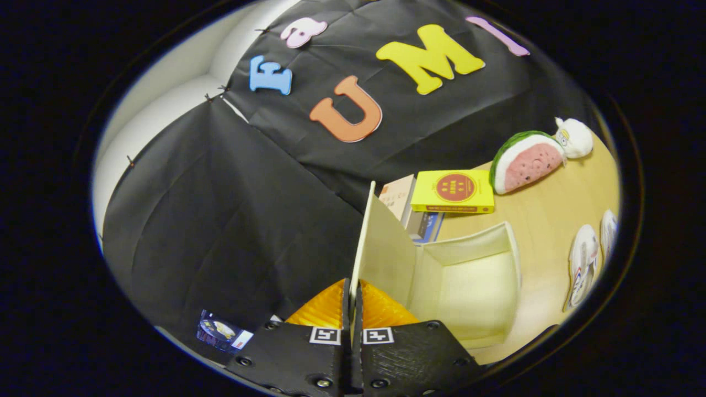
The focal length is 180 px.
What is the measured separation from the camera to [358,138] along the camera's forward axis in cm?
81.2

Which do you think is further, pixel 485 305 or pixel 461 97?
pixel 461 97

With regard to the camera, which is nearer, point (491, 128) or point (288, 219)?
point (491, 128)

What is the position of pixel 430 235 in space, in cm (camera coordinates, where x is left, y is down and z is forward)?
(-24.2, 13.0, 55.0)

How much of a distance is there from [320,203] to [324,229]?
0.553 feet

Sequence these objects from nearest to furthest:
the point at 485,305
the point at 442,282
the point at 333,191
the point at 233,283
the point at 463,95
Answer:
the point at 485,305
the point at 442,282
the point at 463,95
the point at 233,283
the point at 333,191

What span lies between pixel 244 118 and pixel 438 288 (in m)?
1.359

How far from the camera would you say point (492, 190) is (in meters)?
0.445

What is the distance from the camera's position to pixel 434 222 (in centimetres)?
57.4

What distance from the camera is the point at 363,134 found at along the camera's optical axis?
31.21 inches

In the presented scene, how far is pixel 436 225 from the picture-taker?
567mm

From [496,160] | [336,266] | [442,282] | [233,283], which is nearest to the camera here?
[442,282]

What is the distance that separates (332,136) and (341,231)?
59.4cm

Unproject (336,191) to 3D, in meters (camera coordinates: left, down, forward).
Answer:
(0.126, -0.068, 1.041)

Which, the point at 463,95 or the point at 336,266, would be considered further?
the point at 336,266

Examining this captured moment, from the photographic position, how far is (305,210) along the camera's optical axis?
0.906 m

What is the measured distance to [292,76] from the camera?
633 mm

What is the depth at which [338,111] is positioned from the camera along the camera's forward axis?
2.431 ft

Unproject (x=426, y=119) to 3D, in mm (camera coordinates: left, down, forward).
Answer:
(-290, -400, 643)

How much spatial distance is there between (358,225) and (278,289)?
2.056ft

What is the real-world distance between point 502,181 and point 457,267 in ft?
1.073

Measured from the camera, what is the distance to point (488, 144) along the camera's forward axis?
0.594m

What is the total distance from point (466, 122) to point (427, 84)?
0.245 meters
